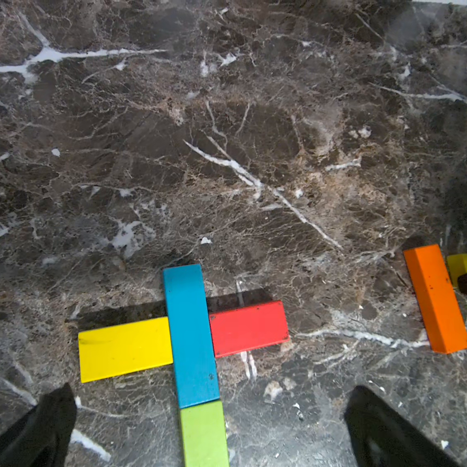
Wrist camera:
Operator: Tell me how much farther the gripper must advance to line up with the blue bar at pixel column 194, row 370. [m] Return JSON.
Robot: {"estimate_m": 0.073}
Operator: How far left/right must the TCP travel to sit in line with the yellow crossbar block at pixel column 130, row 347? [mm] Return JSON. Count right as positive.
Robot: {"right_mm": -50}
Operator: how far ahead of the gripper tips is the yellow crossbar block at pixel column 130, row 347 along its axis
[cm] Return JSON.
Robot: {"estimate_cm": 7.5}
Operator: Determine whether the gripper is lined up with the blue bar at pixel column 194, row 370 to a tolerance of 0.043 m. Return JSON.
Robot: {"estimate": false}
